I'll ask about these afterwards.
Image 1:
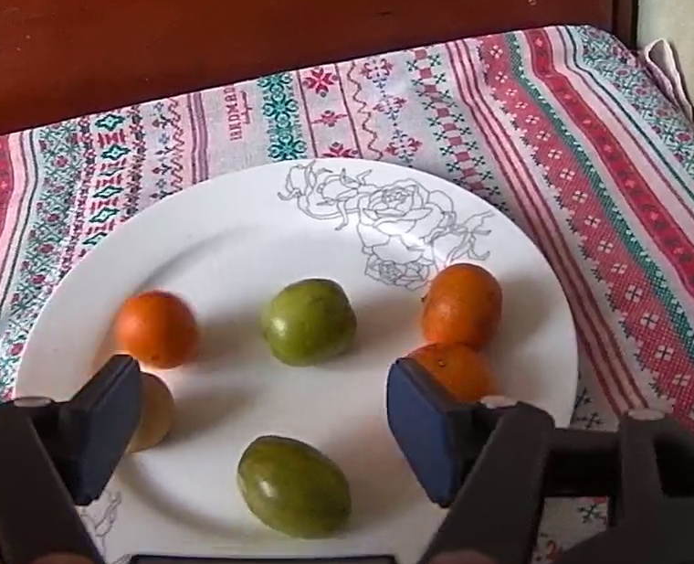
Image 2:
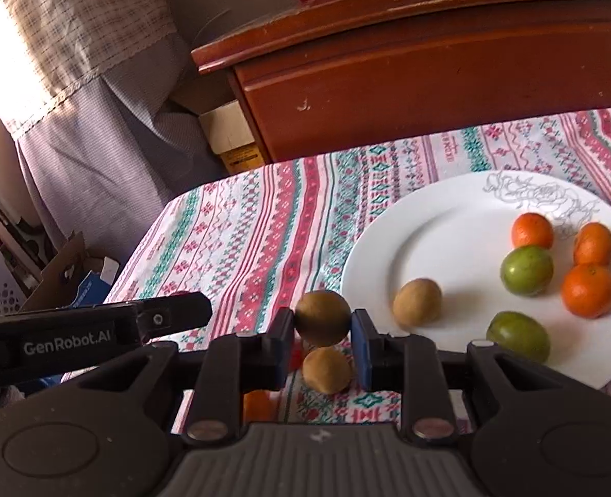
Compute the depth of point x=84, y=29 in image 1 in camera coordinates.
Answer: Approximately 13.5 inches
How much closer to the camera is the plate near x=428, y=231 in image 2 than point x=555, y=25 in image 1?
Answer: 3.8 inches
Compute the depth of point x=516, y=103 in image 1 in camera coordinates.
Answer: Approximately 13.6 inches
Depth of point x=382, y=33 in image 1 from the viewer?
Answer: Approximately 14.4 inches
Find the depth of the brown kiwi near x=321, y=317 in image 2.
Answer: Approximately 5.7 inches
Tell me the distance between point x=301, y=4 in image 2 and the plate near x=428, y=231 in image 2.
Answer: Approximately 13.8 inches
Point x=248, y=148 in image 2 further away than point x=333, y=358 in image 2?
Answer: Yes
